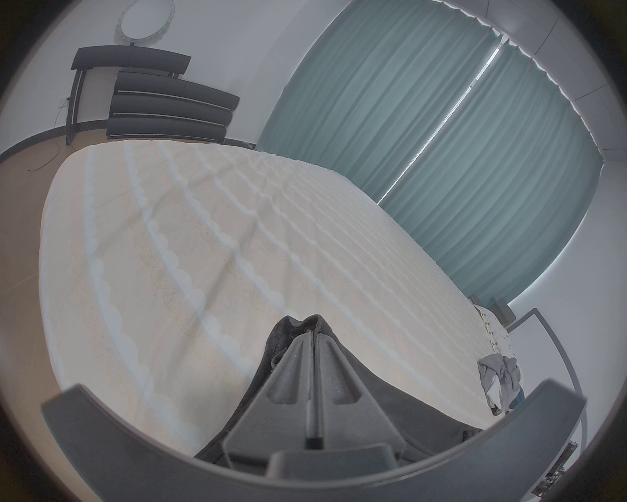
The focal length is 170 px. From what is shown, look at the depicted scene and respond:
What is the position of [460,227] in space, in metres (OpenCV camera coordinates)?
(1.287, -0.202, 1.169)

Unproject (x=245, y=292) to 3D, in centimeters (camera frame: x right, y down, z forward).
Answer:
(-7.6, 4.7, 18.1)

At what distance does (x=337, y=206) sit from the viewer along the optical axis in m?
0.583

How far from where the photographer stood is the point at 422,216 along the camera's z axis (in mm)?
1313

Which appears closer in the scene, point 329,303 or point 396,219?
point 329,303

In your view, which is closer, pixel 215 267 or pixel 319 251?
pixel 215 267

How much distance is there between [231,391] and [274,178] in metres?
0.456

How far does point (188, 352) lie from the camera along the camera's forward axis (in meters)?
0.108

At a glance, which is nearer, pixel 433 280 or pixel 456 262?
pixel 433 280

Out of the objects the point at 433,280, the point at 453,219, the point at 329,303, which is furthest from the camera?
the point at 453,219

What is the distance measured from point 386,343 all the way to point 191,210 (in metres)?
0.363

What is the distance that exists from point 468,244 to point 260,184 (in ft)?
5.592

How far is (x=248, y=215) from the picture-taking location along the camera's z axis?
0.272 meters

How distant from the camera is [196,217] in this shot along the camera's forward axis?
20.6cm

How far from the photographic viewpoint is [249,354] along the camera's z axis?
0.139 m

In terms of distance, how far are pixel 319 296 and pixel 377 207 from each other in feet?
3.553

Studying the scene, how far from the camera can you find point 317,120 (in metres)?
1.475

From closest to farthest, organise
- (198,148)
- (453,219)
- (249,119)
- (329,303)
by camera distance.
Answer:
(329,303), (198,148), (453,219), (249,119)

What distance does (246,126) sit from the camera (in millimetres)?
1586

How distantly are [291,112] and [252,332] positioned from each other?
2146 mm

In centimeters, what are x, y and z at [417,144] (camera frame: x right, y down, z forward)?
(89.2, -90.1, 114.2)

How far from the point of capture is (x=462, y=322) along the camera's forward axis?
557 mm

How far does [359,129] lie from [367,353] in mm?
1730
